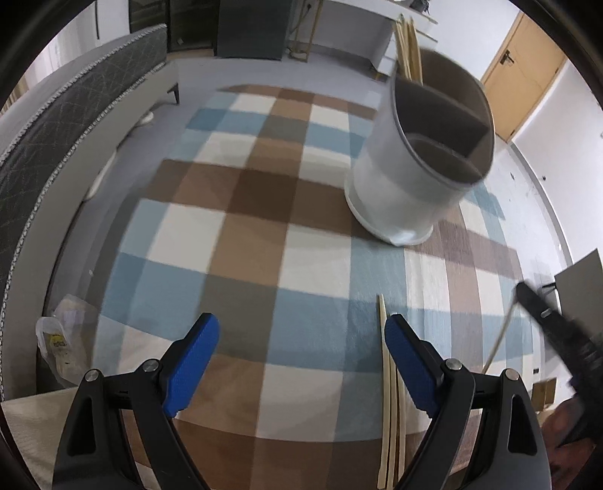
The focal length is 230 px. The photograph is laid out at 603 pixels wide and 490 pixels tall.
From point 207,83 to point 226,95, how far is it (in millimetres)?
998

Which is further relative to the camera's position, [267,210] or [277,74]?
[277,74]

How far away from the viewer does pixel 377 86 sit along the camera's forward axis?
1.29 meters

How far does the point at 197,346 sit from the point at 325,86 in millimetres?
1460

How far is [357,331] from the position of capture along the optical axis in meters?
0.19

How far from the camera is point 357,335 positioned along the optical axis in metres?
0.19

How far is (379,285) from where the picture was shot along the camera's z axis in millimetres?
212

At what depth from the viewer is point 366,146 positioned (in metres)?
0.19

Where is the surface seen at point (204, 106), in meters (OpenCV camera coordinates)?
(-0.153, -0.239, 0.289)

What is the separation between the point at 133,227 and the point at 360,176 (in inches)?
9.03

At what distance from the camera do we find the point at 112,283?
16.3 cm

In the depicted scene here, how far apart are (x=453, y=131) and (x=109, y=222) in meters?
0.82

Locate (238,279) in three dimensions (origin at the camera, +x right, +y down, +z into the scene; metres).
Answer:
(-0.053, 0.018, 0.191)

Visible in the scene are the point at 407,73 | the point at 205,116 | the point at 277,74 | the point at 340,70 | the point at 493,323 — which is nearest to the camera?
the point at 407,73

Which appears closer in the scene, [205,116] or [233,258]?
[233,258]

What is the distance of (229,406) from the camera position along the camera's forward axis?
0.15 m

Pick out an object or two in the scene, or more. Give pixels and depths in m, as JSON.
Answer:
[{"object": "holder", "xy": [410, 196], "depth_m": 0.167}]

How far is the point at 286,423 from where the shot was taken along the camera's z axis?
14.8cm
